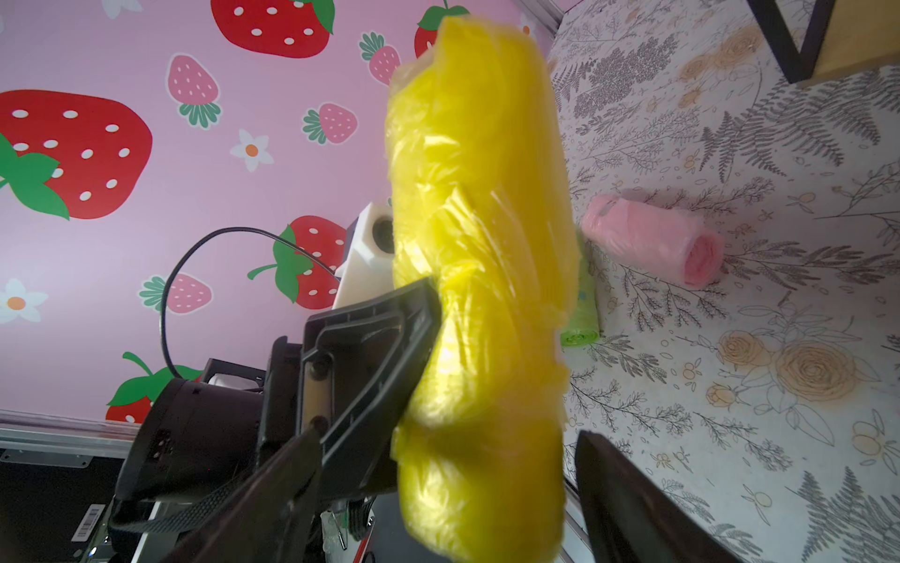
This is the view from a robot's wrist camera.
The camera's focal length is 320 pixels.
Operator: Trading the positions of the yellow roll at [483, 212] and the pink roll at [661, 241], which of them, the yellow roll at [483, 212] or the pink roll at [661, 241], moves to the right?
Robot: The yellow roll.
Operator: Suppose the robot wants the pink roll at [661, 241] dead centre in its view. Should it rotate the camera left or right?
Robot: Right.
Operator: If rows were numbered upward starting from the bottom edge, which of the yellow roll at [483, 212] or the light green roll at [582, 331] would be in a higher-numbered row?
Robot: The yellow roll.
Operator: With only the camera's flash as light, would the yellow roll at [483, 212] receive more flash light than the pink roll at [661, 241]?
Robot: Yes.
